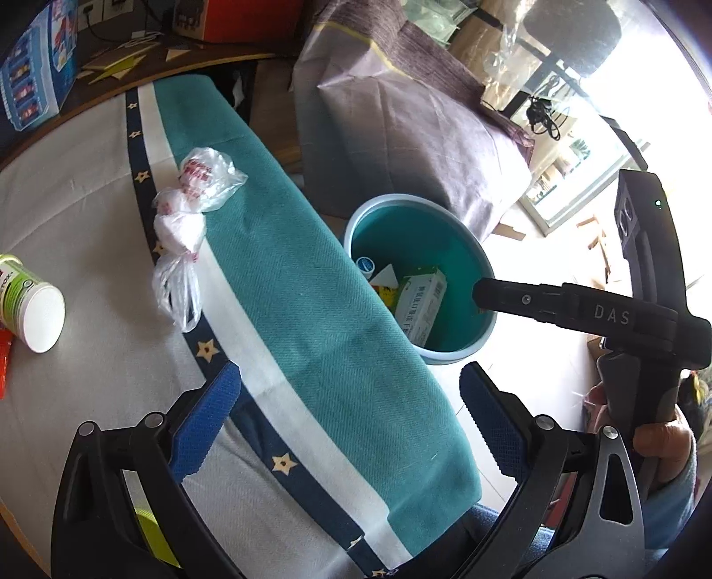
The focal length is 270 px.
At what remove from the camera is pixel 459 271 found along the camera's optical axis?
0.407 meters

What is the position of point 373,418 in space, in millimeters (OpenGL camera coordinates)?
(18, -92, -178)

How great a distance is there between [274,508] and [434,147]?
488 millimetres

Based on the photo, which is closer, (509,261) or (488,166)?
(488,166)

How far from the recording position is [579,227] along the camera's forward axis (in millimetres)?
1736

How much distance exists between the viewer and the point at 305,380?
0.175 metres

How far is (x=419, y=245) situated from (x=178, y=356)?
38.1cm

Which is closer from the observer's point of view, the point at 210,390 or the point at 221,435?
the point at 210,390

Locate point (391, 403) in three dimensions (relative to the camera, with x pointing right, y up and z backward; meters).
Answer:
(0.032, -0.084, -0.187)

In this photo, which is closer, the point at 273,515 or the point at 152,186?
the point at 273,515

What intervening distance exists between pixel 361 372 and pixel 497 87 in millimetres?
1121

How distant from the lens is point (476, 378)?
0.303 ft

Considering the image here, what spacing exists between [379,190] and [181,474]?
17.53 inches

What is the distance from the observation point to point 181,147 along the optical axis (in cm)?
21.6

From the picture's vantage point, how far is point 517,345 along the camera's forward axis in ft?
2.995

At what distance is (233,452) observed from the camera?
0.139 meters

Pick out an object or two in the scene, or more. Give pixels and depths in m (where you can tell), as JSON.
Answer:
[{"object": "knotted clear plastic bag", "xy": [192, 209]}, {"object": "white cap", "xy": [31, 303]}, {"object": "bin", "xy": [423, 209], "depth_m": 0.378}]

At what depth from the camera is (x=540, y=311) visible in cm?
11.7
